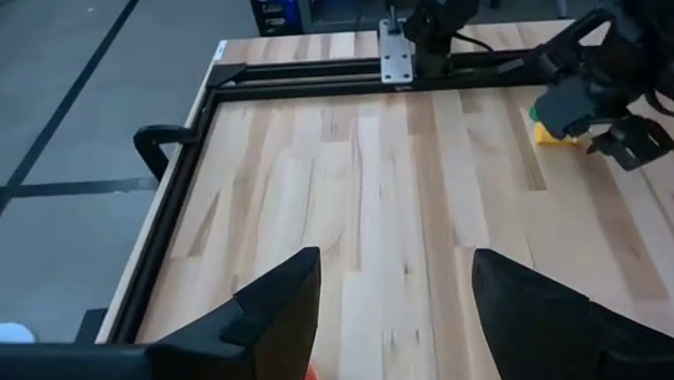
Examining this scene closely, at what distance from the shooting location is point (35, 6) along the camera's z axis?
9.531 ft

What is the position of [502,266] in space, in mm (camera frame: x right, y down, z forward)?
(37, 17, 87)

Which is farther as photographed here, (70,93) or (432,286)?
(70,93)

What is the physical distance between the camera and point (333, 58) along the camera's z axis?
0.737 meters

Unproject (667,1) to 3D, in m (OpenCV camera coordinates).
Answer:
(0.271, -0.154, 0.311)

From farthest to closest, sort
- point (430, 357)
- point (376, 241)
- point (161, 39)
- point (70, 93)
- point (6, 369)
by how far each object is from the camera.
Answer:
point (161, 39), point (70, 93), point (376, 241), point (430, 357), point (6, 369)

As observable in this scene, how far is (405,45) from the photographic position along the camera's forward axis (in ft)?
2.291

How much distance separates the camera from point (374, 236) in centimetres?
49.8

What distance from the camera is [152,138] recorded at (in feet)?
1.998

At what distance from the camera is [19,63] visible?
2.464 metres

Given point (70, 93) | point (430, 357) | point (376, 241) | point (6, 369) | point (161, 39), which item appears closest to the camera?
point (6, 369)

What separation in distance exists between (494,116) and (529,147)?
0.250 ft

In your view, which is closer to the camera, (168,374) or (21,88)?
(168,374)

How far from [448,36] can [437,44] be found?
0.020 meters

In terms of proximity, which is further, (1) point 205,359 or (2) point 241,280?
(2) point 241,280

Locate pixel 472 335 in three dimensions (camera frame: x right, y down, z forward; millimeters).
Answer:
(141, 152, 408)

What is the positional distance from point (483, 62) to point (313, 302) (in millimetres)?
668

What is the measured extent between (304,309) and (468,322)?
381 mm

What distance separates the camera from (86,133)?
2.002 metres

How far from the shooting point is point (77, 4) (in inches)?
112.95

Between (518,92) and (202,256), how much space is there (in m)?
0.529

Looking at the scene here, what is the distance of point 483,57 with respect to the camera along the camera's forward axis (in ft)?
2.180

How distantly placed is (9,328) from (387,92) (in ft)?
4.981
